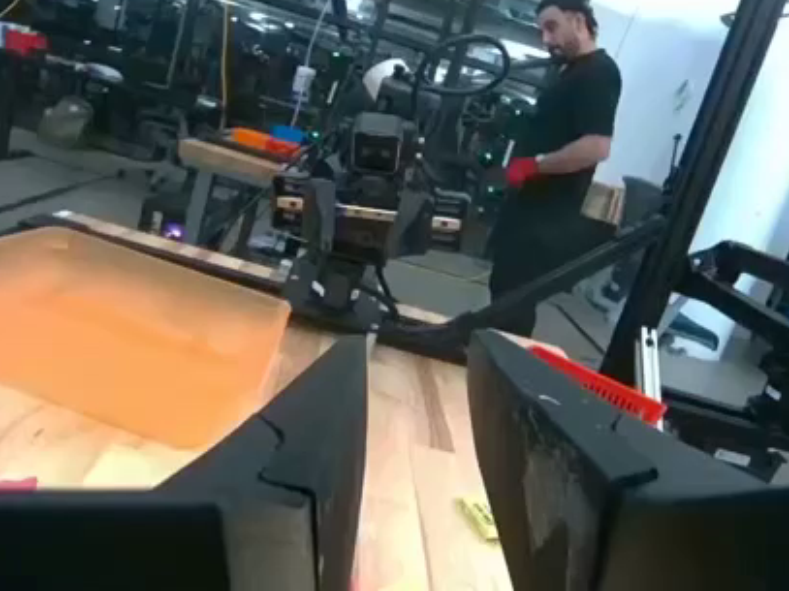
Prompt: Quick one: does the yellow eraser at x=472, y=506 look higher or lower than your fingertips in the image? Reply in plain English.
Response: In the image, the yellow eraser at x=472, y=506 appears lower than the fingertips.

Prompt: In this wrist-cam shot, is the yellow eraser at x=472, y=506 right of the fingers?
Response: Yes

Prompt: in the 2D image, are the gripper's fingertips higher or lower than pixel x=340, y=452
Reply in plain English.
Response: The gripper's fingertips are higher in the 2D image.

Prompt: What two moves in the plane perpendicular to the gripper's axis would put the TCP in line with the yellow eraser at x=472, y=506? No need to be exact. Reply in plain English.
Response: You'd move 0.07 m to the right and 0.28 m down.

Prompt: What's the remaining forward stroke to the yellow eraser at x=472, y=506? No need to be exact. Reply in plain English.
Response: Close to 0.28 m.

